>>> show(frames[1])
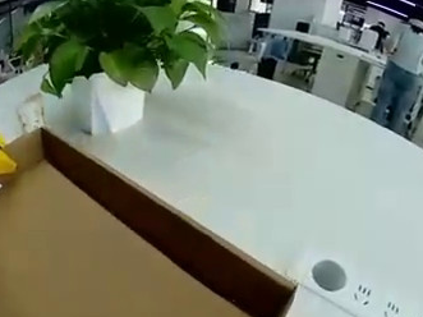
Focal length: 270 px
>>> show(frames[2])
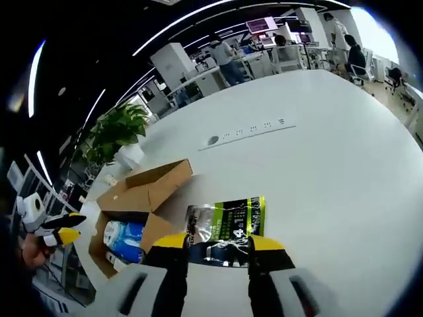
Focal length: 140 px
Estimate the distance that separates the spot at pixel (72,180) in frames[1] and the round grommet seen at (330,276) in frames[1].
The distance is about 287 mm.
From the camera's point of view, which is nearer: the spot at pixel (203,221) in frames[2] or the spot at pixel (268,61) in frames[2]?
The spot at pixel (203,221) in frames[2] is closest.
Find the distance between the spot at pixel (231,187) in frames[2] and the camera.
Maybe 279 mm.
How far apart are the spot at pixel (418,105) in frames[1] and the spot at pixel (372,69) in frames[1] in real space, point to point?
That's roughly 782 mm.
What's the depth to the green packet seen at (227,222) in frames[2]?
230 mm from the camera.
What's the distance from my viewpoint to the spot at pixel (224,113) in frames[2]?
Its depth is about 532 mm.
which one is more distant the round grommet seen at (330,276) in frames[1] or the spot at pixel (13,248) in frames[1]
My answer is the round grommet seen at (330,276) in frames[1].
